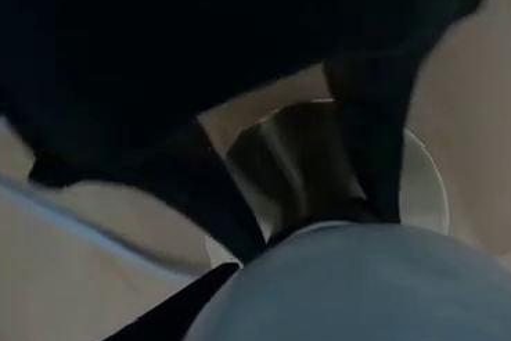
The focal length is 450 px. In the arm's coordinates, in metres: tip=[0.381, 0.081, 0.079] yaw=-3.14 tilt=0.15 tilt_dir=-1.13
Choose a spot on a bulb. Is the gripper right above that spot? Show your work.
Bulb: pixel (375, 336)
Going straight down, the gripper lands at: (344, 276)
Error right in the image ≈ 0.003 m
Error up in the image ≈ 0.013 m, after correcting for the viewing angle (in raw pixels, the point is below the landing spot)
Image right, in the arm's axes = (cos(yaw), sin(yaw)) = (cos(-3.14), sin(-3.14)) = (-1.000, -0.002)
Image up, in the arm's axes = (-sin(yaw), cos(yaw)) = (0.002, -1.000)
Move = error right × image right + error up × image up = 0.003 × (-1.000, -0.002) + 0.013 × (0.002, -1.000) = (-0.003, -0.013) m
Goal = tip + move = (0.381, 0.081) + (-0.003, -0.013) = (0.378, 0.068) m
Length of the move = √((-0.003)² + (-0.013)²) = 0.013 m
Lined up (within 0.02 m)? 0.013 < 0.02, so yes
